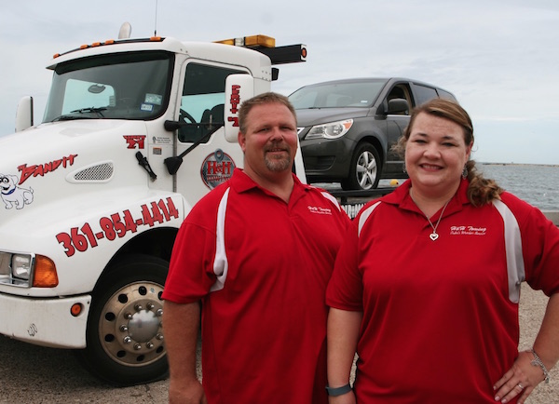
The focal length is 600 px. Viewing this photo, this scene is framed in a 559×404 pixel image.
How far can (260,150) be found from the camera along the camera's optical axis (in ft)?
8.16

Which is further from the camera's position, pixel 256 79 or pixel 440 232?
pixel 256 79

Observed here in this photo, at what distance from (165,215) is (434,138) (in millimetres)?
2615

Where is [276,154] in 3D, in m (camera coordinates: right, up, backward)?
(-0.01, 0.20, -2.48)

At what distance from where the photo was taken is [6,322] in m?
3.78

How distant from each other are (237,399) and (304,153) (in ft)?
14.7

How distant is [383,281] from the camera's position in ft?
6.89

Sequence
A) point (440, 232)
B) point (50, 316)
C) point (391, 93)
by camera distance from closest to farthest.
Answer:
point (440, 232)
point (50, 316)
point (391, 93)

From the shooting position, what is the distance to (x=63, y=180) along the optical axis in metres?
4.23

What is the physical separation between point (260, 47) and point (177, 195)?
195 cm

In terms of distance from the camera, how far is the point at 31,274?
145 inches

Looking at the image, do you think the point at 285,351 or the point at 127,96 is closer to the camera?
the point at 285,351

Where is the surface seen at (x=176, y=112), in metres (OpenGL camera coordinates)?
(-0.82, 0.71, -4.78)

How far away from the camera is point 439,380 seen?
2.05 metres

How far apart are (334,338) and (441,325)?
44cm

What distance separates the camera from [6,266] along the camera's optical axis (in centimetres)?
379

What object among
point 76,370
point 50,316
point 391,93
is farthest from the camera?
point 391,93

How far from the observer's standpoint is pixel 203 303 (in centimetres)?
243

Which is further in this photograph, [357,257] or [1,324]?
[1,324]

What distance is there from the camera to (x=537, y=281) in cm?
213

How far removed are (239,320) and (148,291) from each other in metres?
2.13

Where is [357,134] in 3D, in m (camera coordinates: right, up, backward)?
(0.88, 0.76, -6.79)

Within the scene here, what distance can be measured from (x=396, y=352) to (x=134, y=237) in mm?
2645
